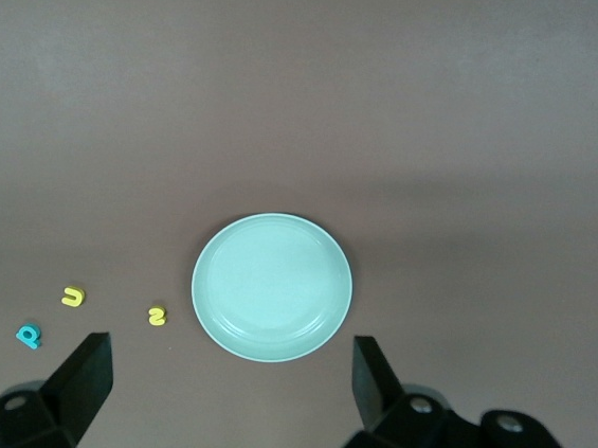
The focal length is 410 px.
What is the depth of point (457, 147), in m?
0.492
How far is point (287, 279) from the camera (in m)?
0.522
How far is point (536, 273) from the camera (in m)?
0.525
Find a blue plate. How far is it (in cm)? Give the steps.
Pixel: (273, 278)
Endpoints: (192, 287), (351, 287)
Apparent size = 351 - 192 = 159 px
True size ~ 19.8 cm
Distance = focal length * true size / apparent size = 410 * 19.8 / 159 = 51.1 cm
